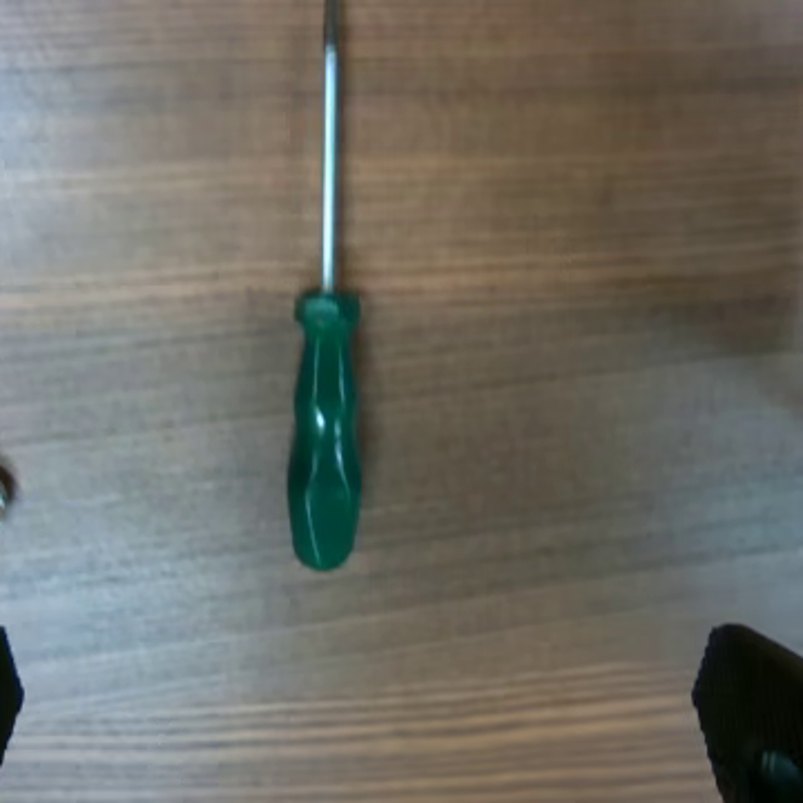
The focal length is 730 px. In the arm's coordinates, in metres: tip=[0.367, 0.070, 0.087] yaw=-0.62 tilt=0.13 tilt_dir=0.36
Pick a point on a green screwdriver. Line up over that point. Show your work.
Green screwdriver: pixel (324, 458)
Where the gripper would land: (333, 426)
Gap right in the image ≈ -0.002 m
Gap up in the image ≈ -0.008 m
Image right, in the arm's axes = (cos(yaw), sin(yaw)) = (cos(-0.62), sin(-0.62)) = (0.814, -0.581)
Image up, in the arm's axes = (-sin(yaw), cos(yaw)) = (0.581, 0.814)
Move = gap right · image right + gap up · image up = -0.002 · (0.814, -0.581) + (-0.008) · (0.581, 0.814) = (-0.006, -0.005) m
Goal = tip + move = (0.367, 0.070) + (-0.006, -0.005) = (0.361, 0.065) m
Length of the move = √((-0.006)² + (-0.005)²) = 0.008 m
Lined up before moving (within 0.02 m)? 0.008 < 0.02, so yes
